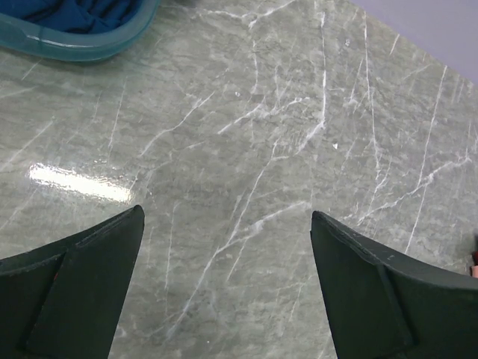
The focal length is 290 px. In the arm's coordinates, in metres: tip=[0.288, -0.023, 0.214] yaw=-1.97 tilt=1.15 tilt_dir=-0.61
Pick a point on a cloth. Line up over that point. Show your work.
Cloth: pixel (77, 16)
Spot straight below the gripper: (157, 232)
Error right in the picture ≈ -0.104 m
Error up in the picture ≈ 0.207 m
Picture right, in the arm's axes = (cos(yaw), sin(yaw)) = (cos(-1.97), sin(-1.97)) = (-0.389, -0.921)
Picture up, in the arm's axes = (-sin(yaw), cos(yaw)) = (0.921, -0.389)
Move = error right × picture right + error up × picture up = -0.104 × (-0.389, -0.921) + 0.207 × (0.921, -0.389) = (0.231, 0.015) m
Goal = tip + move = (0.288, -0.023) + (0.231, 0.015) = (0.519, -0.008) m
Length of the move = √(0.231² + 0.015²) = 0.231 m
Already lined up (within 0.02 m)? 0.231 ≥ 0.02, so no
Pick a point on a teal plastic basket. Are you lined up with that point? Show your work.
Teal plastic basket: pixel (20, 35)
Spot straight below the gripper: (157, 232)
Error right in the picture ≈ -0.134 m
Error up in the picture ≈ 0.148 m
Picture right, in the arm's axes = (cos(yaw), sin(yaw)) = (cos(-1.97), sin(-1.97)) = (-0.389, -0.921)
Picture up, in the arm's axes = (-sin(yaw), cos(yaw)) = (0.921, -0.389)
Move = error right × picture right + error up × picture up = -0.134 × (-0.389, -0.921) + 0.148 × (0.921, -0.389) = (0.188, 0.066) m
Goal = tip + move = (0.288, -0.023) + (0.188, 0.066) = (0.476, 0.043) m
Length of the move = √(0.188² + 0.066²) = 0.199 m
Lined up (within 0.02 m)? 0.199 ≥ 0.02, so no
